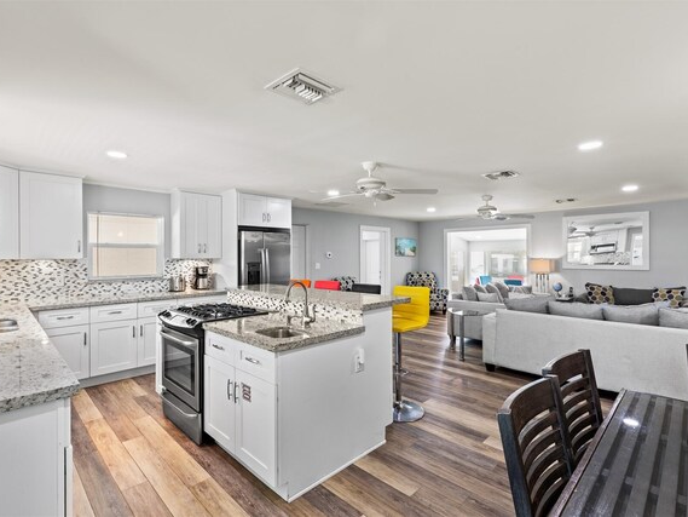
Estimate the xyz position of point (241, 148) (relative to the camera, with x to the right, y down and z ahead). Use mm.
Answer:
(-877, -935, 3085)

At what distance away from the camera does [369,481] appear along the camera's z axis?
2.30m

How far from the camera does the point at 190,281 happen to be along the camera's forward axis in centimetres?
520

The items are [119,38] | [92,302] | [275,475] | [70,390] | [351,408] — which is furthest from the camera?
[92,302]

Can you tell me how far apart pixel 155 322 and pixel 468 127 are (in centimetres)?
396

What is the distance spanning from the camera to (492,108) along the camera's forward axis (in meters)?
2.34

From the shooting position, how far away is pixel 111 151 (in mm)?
3118

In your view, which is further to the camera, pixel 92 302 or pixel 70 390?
pixel 92 302

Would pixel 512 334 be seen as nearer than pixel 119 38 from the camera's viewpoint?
No

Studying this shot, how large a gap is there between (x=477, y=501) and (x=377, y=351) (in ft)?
3.50

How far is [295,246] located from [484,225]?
4.30 m

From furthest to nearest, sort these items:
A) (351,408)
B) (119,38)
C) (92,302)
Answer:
(92,302), (351,408), (119,38)

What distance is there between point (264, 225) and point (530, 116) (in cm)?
371

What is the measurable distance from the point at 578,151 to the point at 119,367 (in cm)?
514

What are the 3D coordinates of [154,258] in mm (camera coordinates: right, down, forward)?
(-2593, 1, 4902)

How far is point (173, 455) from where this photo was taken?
8.40 ft

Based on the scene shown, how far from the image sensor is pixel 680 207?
20.3ft

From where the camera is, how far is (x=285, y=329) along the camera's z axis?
2568 millimetres

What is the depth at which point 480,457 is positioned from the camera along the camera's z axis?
2.60m

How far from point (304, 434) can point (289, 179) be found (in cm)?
294

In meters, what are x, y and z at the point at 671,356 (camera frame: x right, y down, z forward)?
(2.90, 0.87, 3.37)

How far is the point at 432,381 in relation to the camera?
160 inches

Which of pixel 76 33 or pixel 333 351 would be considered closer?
pixel 76 33
